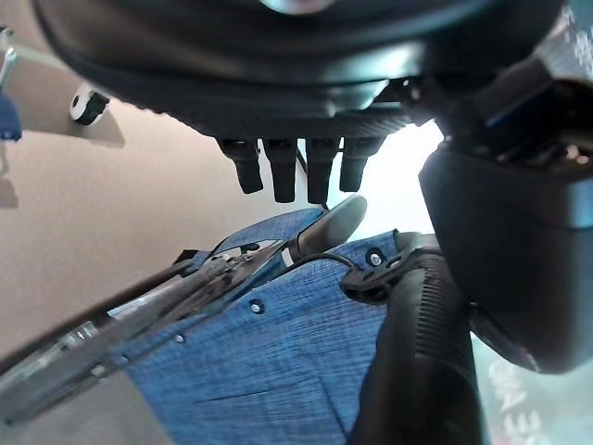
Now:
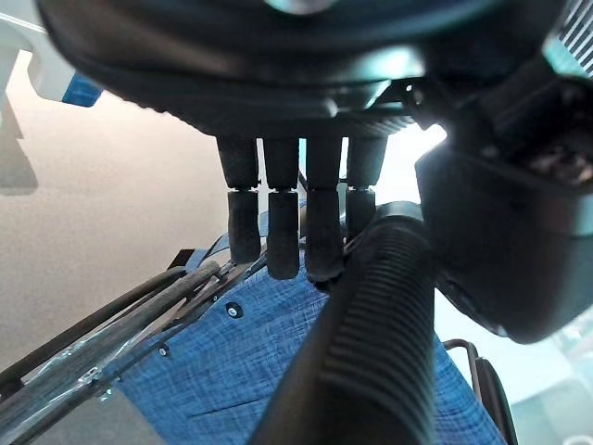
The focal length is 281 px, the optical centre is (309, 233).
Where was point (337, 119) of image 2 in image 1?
on the gripper
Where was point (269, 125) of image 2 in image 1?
on the gripper
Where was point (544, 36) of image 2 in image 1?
on the gripper
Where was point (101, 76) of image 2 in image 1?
on the gripper
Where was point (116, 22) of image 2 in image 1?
on the gripper
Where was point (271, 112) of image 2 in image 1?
on the gripper
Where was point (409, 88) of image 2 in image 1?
on the gripper
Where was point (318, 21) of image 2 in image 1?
on the gripper
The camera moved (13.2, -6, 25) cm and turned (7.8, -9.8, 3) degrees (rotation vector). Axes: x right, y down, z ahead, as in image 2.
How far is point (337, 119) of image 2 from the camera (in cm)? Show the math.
Match in image 1: it moves with the camera, so can't triangulate
Depth by eye ≈ 8.2 cm
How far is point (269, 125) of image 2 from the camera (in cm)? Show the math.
Match in image 1: it moves with the camera, so can't triangulate
Depth by eye ≈ 7.9 cm
